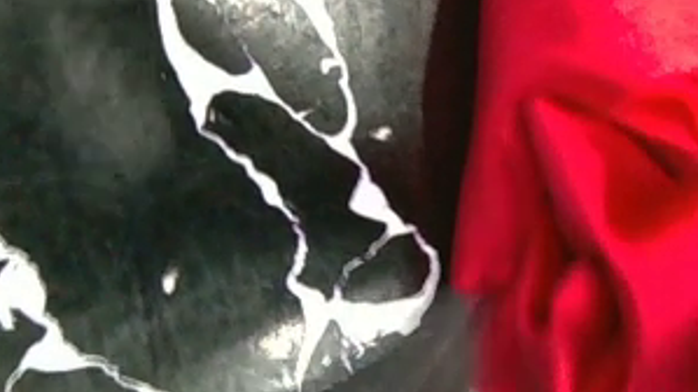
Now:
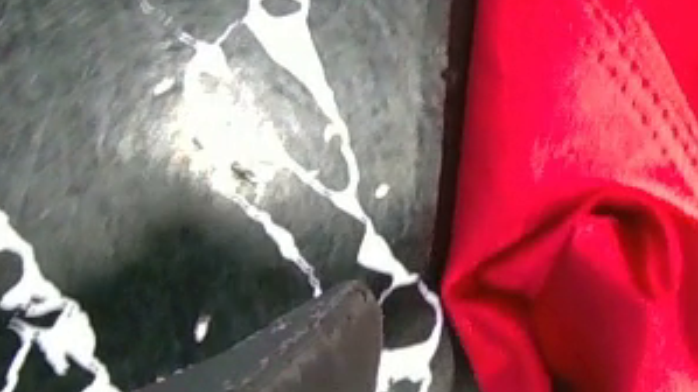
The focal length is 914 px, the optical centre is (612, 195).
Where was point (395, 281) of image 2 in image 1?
[389, 231]
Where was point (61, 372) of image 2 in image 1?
[8, 327]
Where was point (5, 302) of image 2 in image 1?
out of view
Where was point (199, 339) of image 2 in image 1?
[168, 293]
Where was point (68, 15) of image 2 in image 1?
out of view
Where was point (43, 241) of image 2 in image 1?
out of view
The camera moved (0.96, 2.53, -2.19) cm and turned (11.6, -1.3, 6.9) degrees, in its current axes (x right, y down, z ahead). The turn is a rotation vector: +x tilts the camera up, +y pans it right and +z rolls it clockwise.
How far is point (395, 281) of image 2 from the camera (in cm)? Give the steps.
Match in image 1: (389, 231)
Lens distortion: small
Corrected for the turn = (389, 231) rotated by (-11.6, 1.3, -6.9) degrees = (422, 446)
Parallax in y = 446 − 281 = 165 px
Pixels from centre = 446 − 195 = 251 px
Depth = (focal length × move down − pixels from centre × move ahead) / parallax = (914 × 2.53 − 251 × (-2.19)) / 165 = (2312.42 − (-549.69)) / 165 = 2862.11 / 165 = 17.3 cm
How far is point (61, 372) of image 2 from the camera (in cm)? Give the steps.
Match in image 1: (8, 327)
Lens distortion: too large to triangulate
Depth by eye ≈ 14.2 cm
